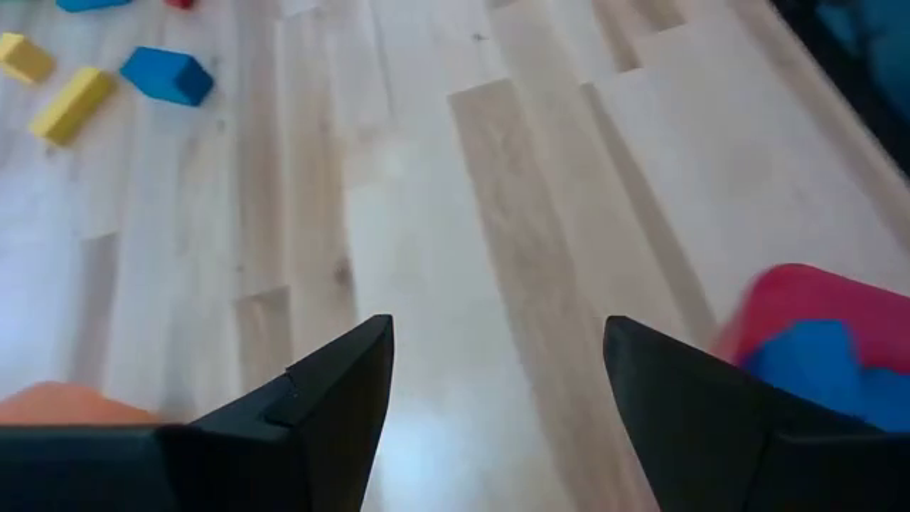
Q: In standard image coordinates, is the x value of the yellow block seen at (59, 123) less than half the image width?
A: yes
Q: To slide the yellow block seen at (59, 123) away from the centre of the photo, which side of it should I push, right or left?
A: right
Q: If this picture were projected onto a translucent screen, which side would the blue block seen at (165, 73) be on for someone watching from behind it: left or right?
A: right
